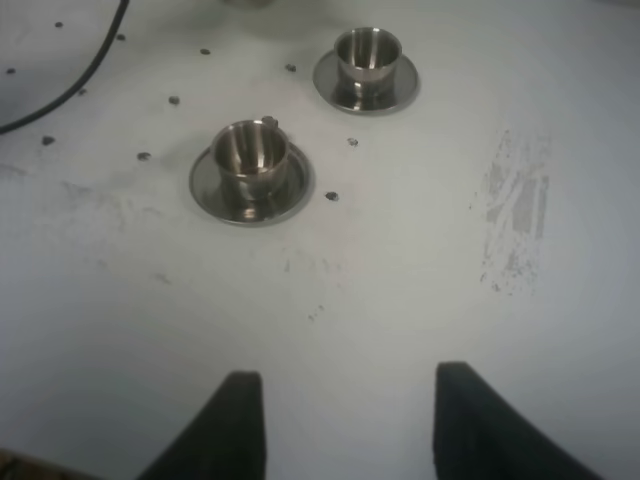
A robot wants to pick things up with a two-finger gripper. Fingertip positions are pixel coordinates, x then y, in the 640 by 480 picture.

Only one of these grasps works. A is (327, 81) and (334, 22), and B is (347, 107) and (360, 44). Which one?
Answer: B

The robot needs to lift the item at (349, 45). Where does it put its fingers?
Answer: [[320, 68], [411, 84]]

